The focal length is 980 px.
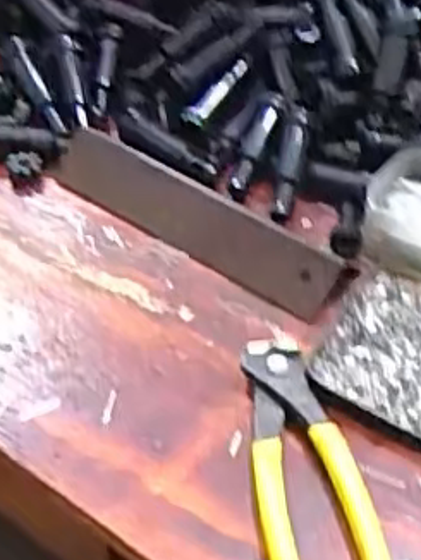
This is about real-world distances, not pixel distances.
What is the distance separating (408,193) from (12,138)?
0.23 metres

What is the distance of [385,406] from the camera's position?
0.46 metres

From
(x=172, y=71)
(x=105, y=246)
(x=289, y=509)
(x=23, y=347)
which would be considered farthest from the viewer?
(x=172, y=71)

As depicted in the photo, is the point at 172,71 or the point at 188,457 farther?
the point at 172,71

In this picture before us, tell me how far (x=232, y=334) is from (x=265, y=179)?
114 millimetres

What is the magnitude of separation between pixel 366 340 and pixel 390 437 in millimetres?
56

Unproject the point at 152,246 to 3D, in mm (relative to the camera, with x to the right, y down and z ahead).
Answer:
(-32, -18, 537)

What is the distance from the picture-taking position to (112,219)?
0.55 meters

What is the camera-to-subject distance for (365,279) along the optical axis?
51.1 cm

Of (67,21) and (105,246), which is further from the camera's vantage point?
(67,21)

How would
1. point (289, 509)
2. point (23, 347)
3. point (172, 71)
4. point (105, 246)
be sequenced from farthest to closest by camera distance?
point (172, 71), point (105, 246), point (23, 347), point (289, 509)

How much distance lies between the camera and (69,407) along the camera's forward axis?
0.46m

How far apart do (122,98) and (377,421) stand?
26.0cm

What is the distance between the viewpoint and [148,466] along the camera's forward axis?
439 mm

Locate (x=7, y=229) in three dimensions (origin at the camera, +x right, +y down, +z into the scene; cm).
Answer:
(-11.1, -2.8, 54.1)

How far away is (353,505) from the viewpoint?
425mm

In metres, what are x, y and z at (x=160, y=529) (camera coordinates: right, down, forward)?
(-0.021, 0.106, 0.419)

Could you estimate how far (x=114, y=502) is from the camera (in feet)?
1.40

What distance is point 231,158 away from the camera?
57.4 cm

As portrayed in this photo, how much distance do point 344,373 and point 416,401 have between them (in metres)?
0.04

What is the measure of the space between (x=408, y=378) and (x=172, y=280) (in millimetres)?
134

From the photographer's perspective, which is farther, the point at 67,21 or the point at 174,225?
the point at 67,21

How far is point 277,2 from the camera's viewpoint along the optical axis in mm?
615
